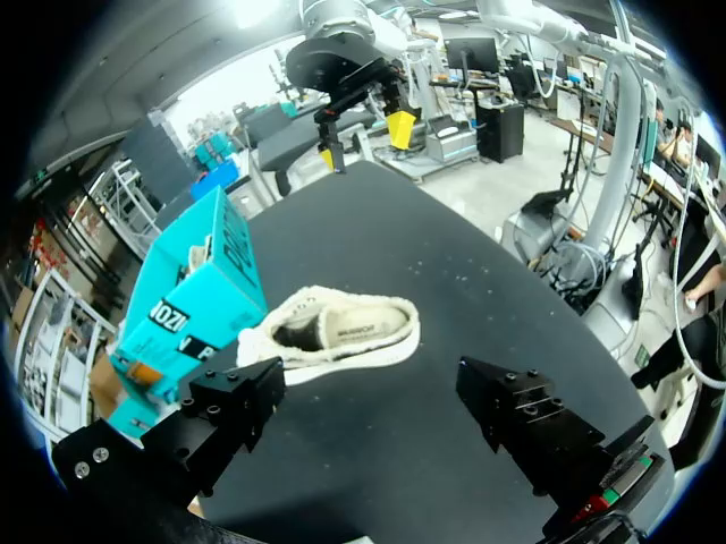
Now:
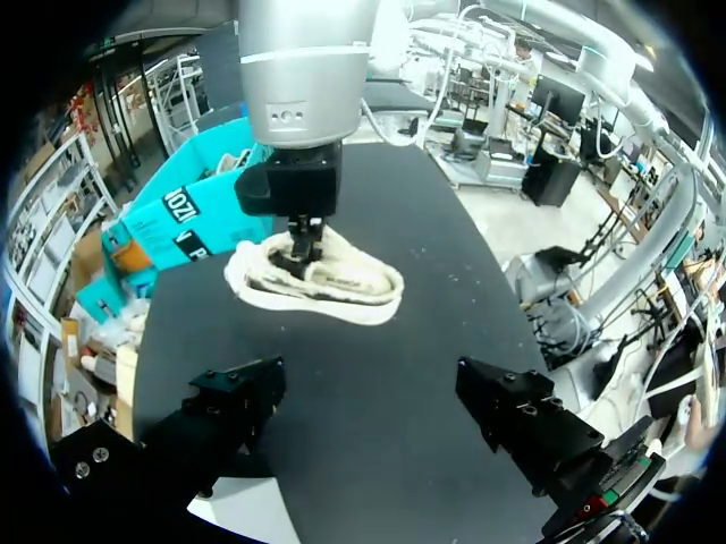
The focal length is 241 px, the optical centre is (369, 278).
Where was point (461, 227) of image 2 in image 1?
[445, 222]
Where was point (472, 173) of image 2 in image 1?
[429, 161]
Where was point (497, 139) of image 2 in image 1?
[436, 119]
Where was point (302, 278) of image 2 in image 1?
[315, 347]
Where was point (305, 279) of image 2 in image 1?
[318, 346]
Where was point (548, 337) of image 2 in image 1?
[568, 281]
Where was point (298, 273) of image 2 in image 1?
[310, 344]
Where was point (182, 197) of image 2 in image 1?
[166, 309]
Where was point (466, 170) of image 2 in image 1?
[422, 160]
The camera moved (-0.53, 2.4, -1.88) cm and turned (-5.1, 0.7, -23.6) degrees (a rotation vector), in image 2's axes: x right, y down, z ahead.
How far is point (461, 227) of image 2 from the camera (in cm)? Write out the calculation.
Same point in image 1: (445, 222)
Lens distortion: small
With the camera's turn undone = (445, 222) rotated by (5.1, -0.7, 23.6) degrees = (464, 235)
Parallax in y = 235 − 227 = 8 px, too small to triangulate
Depth ≈ 44.2 cm
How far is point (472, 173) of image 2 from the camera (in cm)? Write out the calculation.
Same point in image 1: (429, 161)
Lens distortion: too large to triangulate
Depth ≈ 183.6 cm
